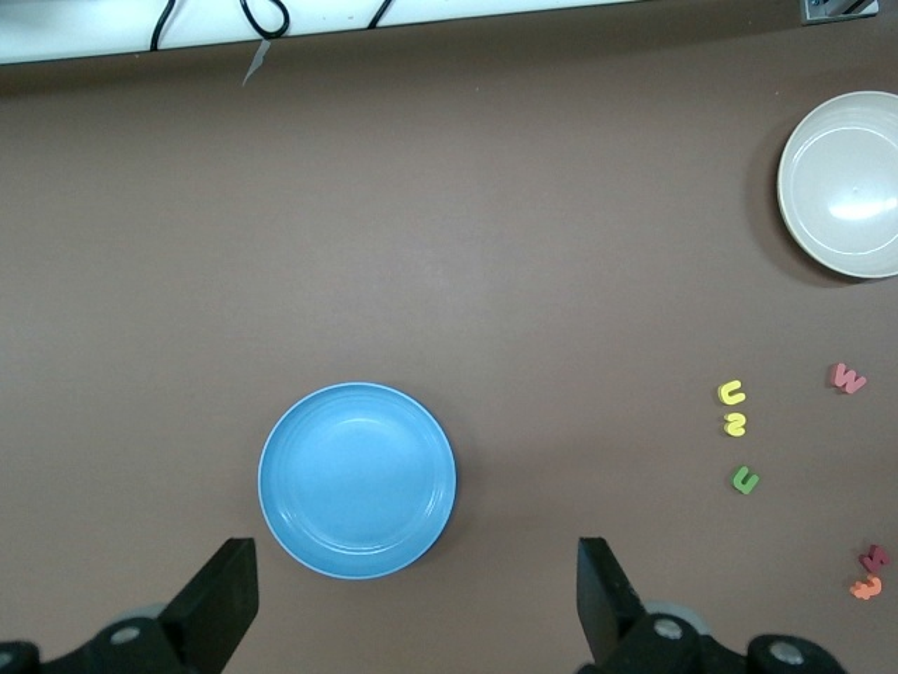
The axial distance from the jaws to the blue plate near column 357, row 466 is 39.1 cm.
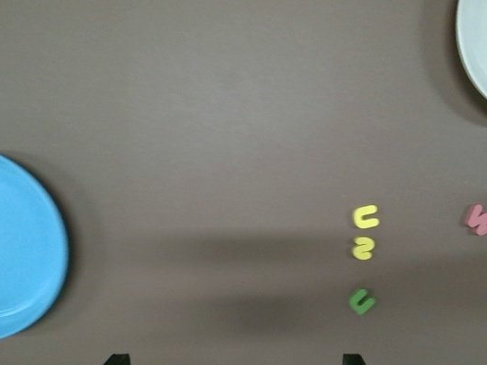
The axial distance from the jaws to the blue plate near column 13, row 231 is 20.4 cm.
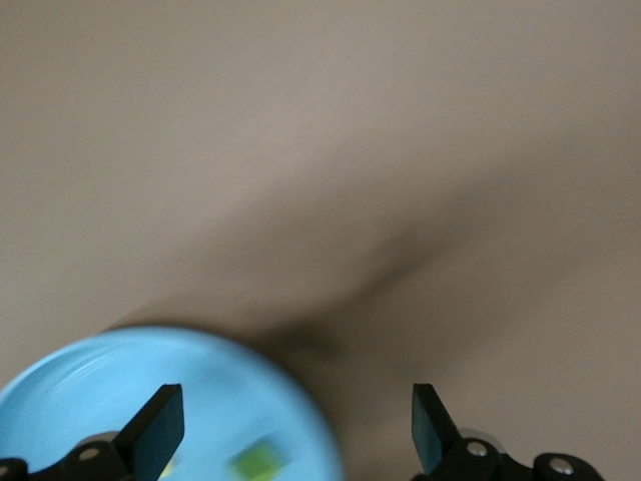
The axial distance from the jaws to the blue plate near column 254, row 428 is 5.6 cm.
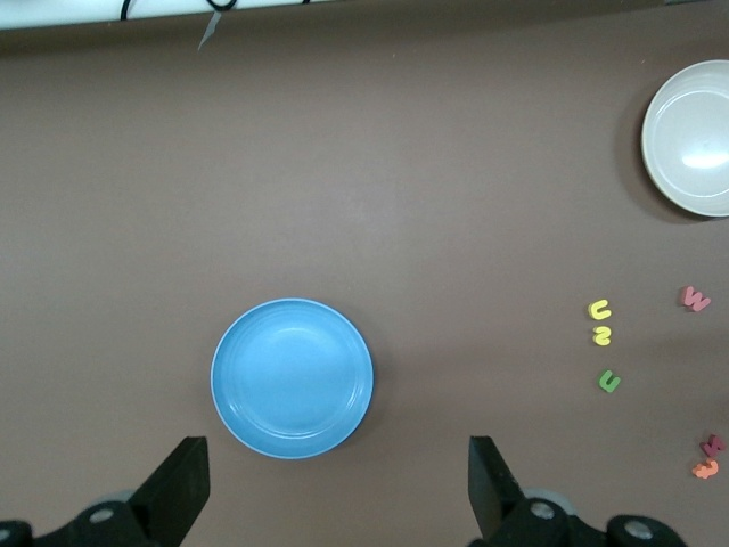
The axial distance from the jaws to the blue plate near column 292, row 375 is 38.6 cm.
